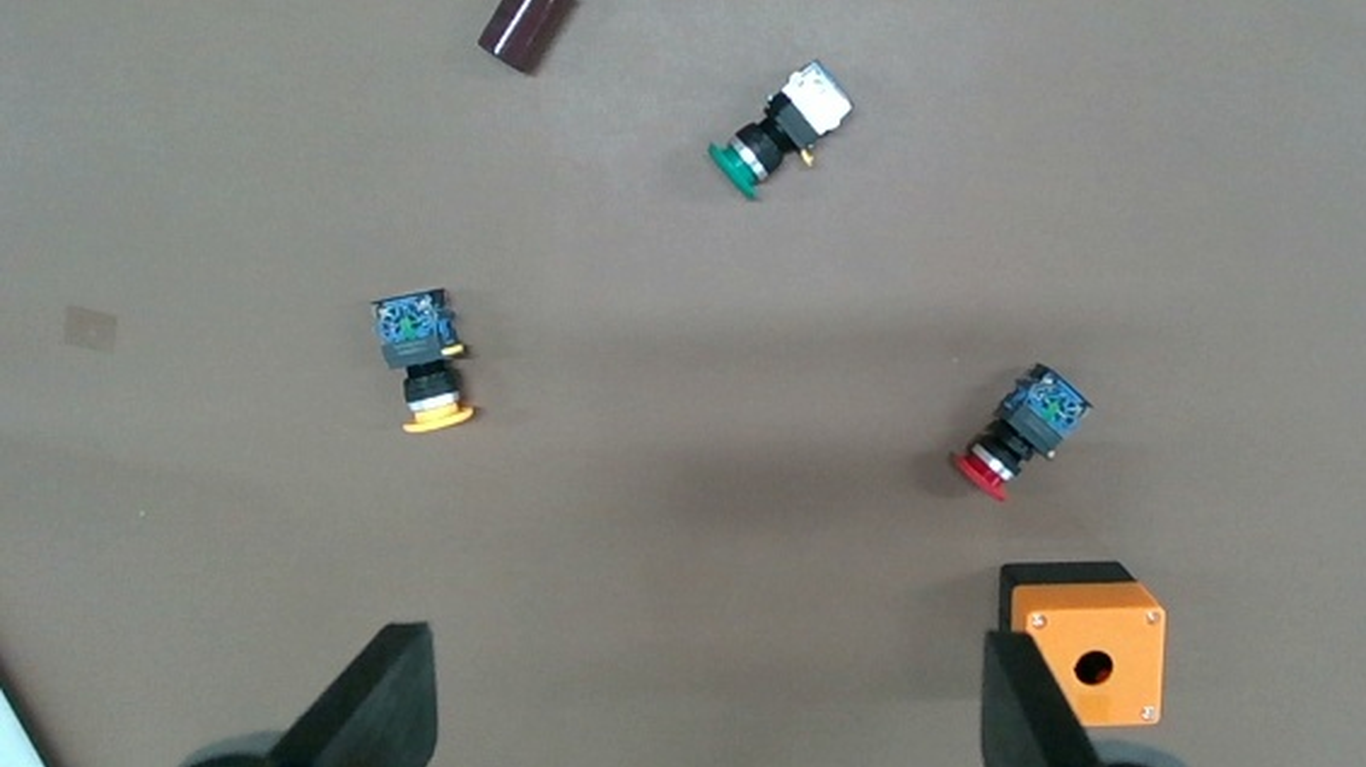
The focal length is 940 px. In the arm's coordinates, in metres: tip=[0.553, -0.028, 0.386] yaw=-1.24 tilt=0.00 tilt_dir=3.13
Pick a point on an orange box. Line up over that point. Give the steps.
Orange box: at (1096, 625)
Where the gripper would land: (754, 332)
Gap right in the image ≈ 0.187 m
Gap up in the image ≈ -0.157 m
Image right, in the arm's axes = (cos(yaw), sin(yaw)) = (cos(-1.24), sin(-1.24)) = (0.325, -0.946)
Image up, in the arm's axes = (-sin(yaw), cos(yaw)) = (0.946, 0.325)
Move = gap right × image right + gap up × image up = 0.187 × (0.325, -0.946) + (-0.157) × (0.946, 0.325) = (-0.088, -0.228) m
Goal = tip + move = (0.553, -0.028) + (-0.088, -0.228) = (0.465, -0.256) m
Length of the move = √((-0.088)² + (-0.228)²) = 0.244 m
Lined up before the move (within 0.02 m)? 0.244 ≥ 0.02, so no
